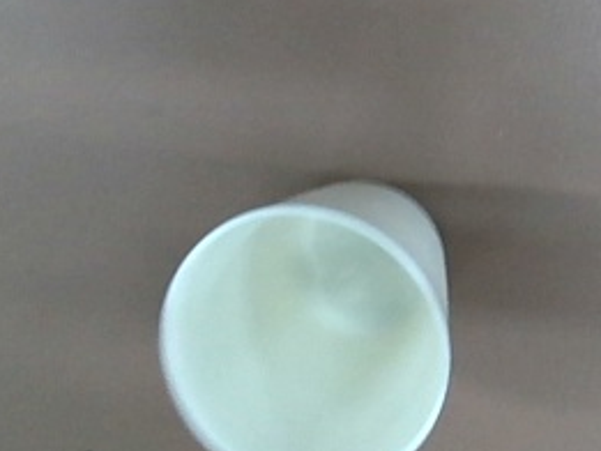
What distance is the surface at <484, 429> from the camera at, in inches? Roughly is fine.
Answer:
12 in
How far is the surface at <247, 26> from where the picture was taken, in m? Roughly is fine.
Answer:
0.30 m
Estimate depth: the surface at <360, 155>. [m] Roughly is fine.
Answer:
0.30 m
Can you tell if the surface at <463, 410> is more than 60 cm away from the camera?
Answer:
no
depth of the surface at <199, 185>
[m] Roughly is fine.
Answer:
0.31 m
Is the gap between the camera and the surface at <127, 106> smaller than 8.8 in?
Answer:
no
